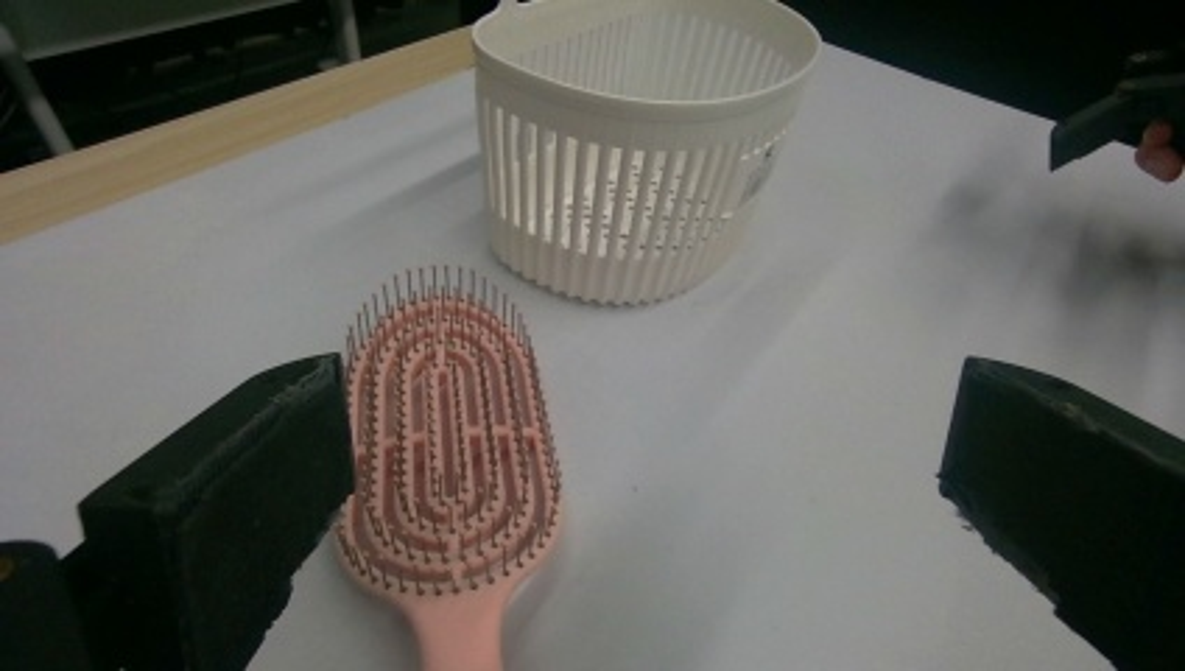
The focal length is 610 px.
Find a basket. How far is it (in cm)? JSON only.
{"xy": [607, 188], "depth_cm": 22.9}
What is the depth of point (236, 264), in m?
0.270
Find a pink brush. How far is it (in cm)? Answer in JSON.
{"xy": [451, 513], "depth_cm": 18.7}
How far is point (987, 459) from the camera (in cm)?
7.9
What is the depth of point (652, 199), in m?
0.234
